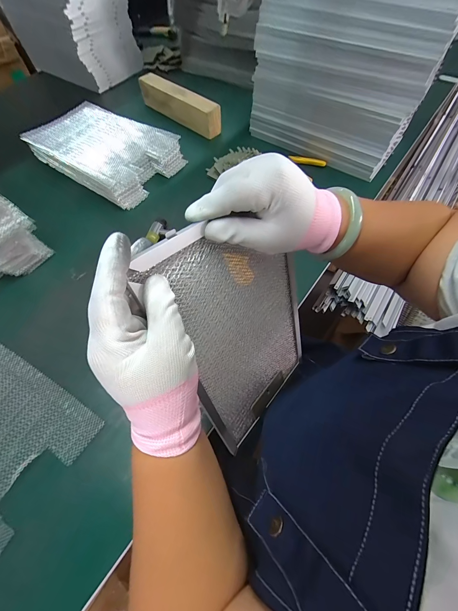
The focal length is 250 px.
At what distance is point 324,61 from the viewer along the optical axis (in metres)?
0.468

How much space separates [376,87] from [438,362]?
0.529 metres

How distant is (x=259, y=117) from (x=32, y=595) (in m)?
0.909

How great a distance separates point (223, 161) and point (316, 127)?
0.220 m

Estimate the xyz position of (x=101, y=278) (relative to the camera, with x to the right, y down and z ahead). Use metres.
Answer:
(-0.083, -0.018, 0.163)

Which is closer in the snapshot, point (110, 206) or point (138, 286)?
point (138, 286)

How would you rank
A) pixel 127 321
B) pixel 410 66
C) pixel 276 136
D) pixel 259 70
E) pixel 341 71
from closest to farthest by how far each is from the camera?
pixel 127 321
pixel 410 66
pixel 341 71
pixel 259 70
pixel 276 136

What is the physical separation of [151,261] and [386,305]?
56.2cm

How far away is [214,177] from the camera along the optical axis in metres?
0.588

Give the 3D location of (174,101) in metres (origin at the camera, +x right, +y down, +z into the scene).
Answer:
(-0.145, -0.542, 0.669)

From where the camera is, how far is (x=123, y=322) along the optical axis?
0.165 m

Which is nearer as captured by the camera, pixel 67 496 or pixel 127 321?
pixel 127 321

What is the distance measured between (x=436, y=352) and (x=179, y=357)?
20.3 centimetres

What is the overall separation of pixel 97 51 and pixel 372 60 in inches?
29.84

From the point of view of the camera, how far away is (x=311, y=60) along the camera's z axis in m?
0.476

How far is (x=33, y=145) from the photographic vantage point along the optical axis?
594 millimetres

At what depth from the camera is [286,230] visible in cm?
20.9

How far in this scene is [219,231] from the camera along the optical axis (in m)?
0.216

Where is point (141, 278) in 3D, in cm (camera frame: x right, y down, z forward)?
(-6.8, -2.0, 19.3)

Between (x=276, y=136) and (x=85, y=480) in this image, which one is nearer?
(x=85, y=480)

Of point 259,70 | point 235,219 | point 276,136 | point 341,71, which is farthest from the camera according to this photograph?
point 276,136

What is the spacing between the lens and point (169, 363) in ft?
0.579

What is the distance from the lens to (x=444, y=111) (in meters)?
0.833
